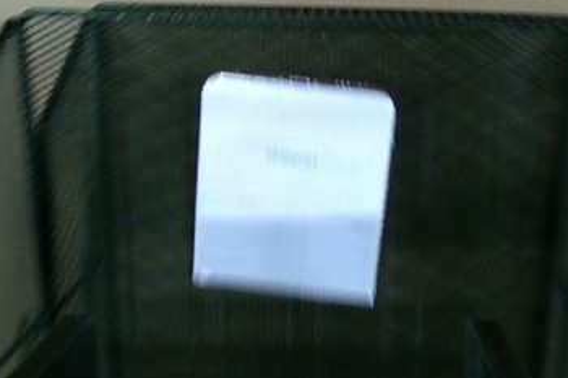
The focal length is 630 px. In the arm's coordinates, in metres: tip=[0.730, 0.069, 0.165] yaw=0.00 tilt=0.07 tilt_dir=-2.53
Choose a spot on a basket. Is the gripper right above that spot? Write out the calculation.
Basket: at (327, 15)
Where the gripper would land: (311, 224)
Offset right in the image ≈ 0.004 m
Offset up in the image ≈ 0.080 m
Image right, in the arm's axes = (cos(yaw), sin(yaw)) = (cos(0.00), sin(0.00)) = (1.000, 0.000)
Image up, in the arm's axes = (-sin(yaw), cos(yaw)) = (0.000, 1.000)
Move = offset right × image right + offset up × image up = 0.004 × (1.000, 0.000) + 0.080 × (0.000, 1.000) = (0.004, 0.080) m
New position = tip + move = (0.730, 0.069) + (0.004, 0.080) = (0.734, 0.149) m
Length of the move = √(0.004² + 0.080²) = 0.080 m
Lined up (within 0.02 m)? 0.080 ≥ 0.02, so no
